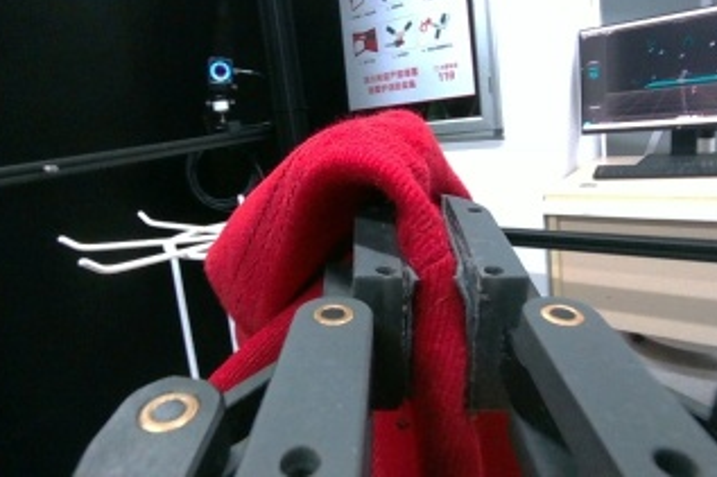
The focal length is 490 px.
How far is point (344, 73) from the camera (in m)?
1.736
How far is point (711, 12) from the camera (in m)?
1.449
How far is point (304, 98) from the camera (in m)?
1.695
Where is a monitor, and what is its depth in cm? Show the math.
Location: (690, 73)
Endpoints: (688, 12), (711, 132)
Span in pixels = √((711 - 688)² + (132 - 12)²) = 122 px
Physical span ≈ 37.3 cm
Distance = focal length · physical span / span in pixels = 490 · 37.3 / 122 = 149.8 cm
